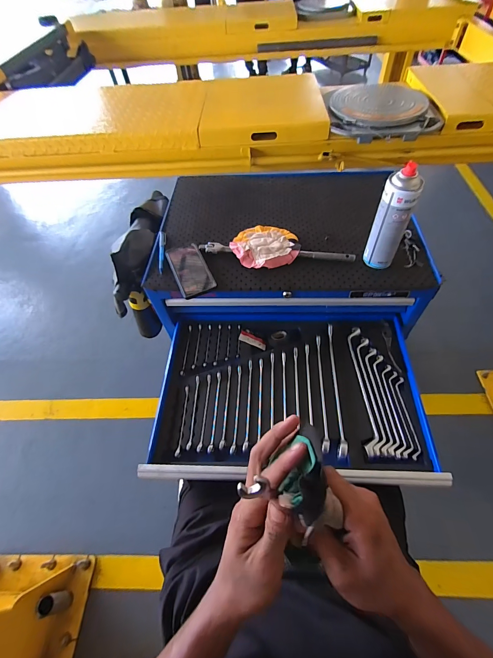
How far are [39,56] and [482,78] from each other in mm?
2192

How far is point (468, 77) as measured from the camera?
1261 millimetres

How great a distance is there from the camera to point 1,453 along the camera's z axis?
1.356m

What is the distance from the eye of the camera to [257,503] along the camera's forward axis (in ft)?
0.872

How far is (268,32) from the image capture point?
164.5cm

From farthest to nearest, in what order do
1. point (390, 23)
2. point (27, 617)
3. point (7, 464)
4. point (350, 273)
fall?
point (390, 23)
point (7, 464)
point (27, 617)
point (350, 273)

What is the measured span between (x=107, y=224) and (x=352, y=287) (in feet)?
7.381

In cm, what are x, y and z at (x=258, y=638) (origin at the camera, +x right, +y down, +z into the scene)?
(1.4, 33.5, 32.8)

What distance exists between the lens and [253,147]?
3.316 feet

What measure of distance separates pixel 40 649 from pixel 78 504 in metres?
0.412

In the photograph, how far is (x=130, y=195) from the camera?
251.7 centimetres

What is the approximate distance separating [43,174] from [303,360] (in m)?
1.241

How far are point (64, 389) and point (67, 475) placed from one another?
1.655 ft

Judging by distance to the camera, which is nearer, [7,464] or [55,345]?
[7,464]

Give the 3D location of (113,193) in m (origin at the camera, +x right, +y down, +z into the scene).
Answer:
(-1.088, -1.120, 2.536)

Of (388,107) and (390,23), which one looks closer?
(388,107)

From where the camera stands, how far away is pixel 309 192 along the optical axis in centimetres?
79.4

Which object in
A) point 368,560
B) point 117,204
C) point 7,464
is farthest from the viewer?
point 117,204

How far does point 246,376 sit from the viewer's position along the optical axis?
2.350ft

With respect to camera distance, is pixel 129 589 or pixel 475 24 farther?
pixel 475 24

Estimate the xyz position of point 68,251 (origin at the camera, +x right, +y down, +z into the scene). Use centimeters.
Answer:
(-125.8, -55.2, 219.7)

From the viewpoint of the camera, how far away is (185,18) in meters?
1.892

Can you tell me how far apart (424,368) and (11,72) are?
300.2 cm
